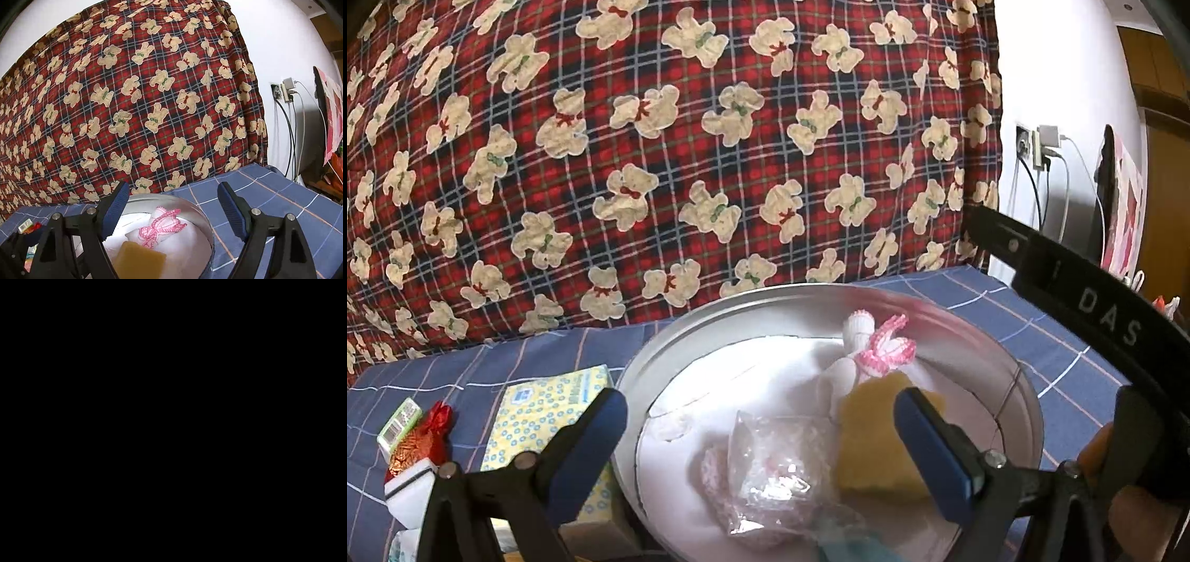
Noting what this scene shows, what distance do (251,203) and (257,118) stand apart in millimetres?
290

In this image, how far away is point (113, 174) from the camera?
1.261ft

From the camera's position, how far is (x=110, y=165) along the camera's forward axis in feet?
1.238

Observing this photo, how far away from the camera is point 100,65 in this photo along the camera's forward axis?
31.8cm

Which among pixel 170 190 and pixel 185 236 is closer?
pixel 185 236

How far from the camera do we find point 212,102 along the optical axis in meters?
0.403

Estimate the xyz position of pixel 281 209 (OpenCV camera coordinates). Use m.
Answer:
(0.231, 0.141, 0.183)

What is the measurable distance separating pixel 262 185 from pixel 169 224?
0.271 m

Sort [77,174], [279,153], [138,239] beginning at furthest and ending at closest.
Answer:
[279,153] → [77,174] → [138,239]

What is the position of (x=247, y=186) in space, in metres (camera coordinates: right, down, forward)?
(0.212, 0.128, 0.320)

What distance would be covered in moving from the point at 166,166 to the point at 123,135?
158mm

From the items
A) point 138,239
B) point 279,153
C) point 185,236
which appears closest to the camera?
point 138,239

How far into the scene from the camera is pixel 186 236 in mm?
202

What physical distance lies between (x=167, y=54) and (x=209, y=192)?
0.432 metres

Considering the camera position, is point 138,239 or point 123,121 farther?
point 123,121

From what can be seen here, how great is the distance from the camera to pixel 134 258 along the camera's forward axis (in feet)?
0.375

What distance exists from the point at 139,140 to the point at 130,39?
1.076 feet

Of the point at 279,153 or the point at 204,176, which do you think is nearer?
the point at 204,176

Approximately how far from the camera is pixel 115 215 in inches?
3.16

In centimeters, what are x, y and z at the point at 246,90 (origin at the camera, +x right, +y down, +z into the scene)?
(25.1, -16.7, 38.7)

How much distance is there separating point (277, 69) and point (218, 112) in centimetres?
44.4

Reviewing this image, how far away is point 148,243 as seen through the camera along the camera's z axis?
6.49 inches

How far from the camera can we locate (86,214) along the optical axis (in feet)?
0.208
